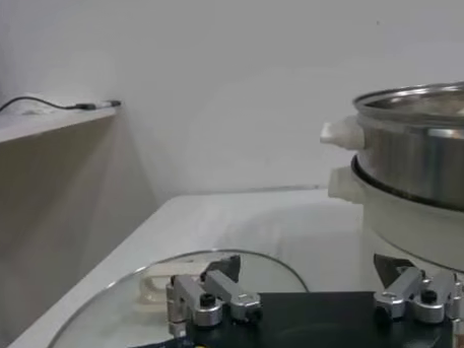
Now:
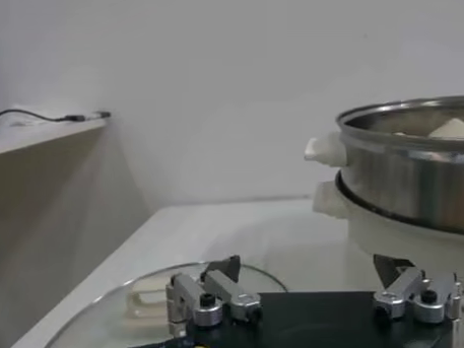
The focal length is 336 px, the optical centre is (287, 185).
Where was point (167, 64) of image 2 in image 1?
[177, 51]
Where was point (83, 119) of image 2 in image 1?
[94, 107]
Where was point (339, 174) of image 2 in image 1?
[355, 158]
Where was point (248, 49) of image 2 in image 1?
[259, 35]
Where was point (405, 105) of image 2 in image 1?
[424, 89]
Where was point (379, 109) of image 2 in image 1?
[397, 93]
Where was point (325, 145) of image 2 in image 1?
[341, 128]
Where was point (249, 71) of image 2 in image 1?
[260, 58]
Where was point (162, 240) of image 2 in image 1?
[173, 229]
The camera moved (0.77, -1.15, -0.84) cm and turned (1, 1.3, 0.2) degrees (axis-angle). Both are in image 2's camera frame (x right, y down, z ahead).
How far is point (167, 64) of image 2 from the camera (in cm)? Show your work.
Same point in image 1: (177, 51)
Lens distortion: small
Corrected for the turn = (177, 51) rotated by (-1, -1.3, -0.2) degrees = (169, 57)
Shift in y = 57 - 64 = -7 px, too small to triangulate
Depth ≈ 69.6 cm
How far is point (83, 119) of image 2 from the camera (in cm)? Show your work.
Same point in image 1: (94, 107)
Lens distortion: small
Corrected for the turn = (94, 107) rotated by (-1, -1.3, -0.2) degrees = (84, 113)
Shift in y = 113 - 119 = -6 px, too small to triangulate
Depth ≈ 69.5 cm
